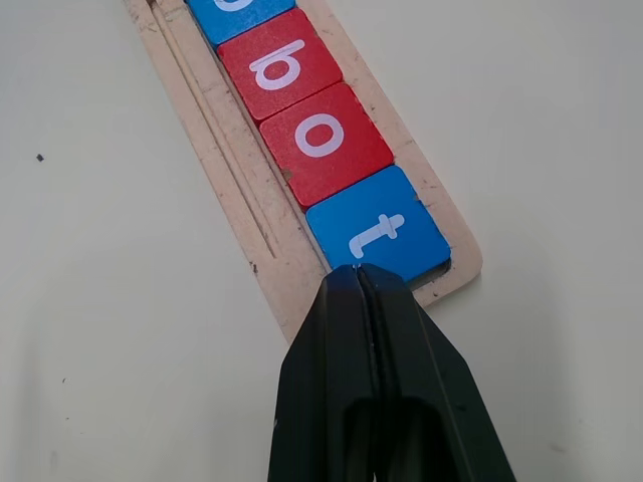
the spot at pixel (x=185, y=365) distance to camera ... 4 in
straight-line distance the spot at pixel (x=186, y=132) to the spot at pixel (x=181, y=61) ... 1 in
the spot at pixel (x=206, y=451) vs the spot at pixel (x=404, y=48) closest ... The spot at pixel (x=206, y=451)
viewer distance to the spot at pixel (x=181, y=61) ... 5 in
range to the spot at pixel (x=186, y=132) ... 5 in
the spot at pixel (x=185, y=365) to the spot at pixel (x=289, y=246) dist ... 2 in
